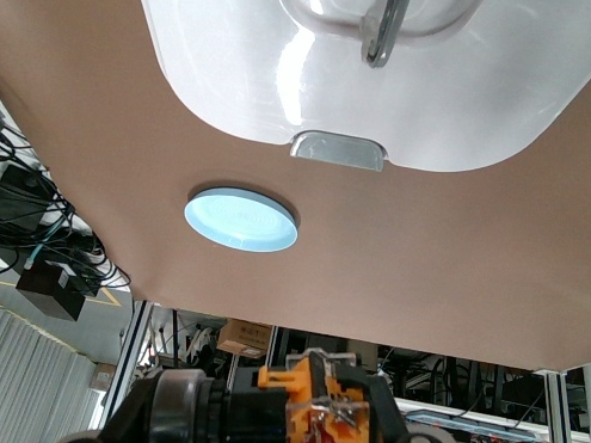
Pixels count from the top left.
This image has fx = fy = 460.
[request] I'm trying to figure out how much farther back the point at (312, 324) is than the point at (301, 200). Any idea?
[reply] Roughly 56.2 cm farther from the camera.
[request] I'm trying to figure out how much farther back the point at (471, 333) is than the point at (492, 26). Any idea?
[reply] Roughly 86.7 cm farther from the camera.
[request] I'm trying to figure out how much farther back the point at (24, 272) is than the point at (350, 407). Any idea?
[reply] Roughly 90.1 cm farther from the camera.
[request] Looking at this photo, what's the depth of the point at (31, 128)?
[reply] The point at (31, 128) sits about 63.5 cm away.
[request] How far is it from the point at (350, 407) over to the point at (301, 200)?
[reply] 55.9 cm or so.
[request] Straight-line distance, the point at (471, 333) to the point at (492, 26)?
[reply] Straight line: 99.1 cm.
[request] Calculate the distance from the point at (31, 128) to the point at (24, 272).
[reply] Close to 52.8 cm.
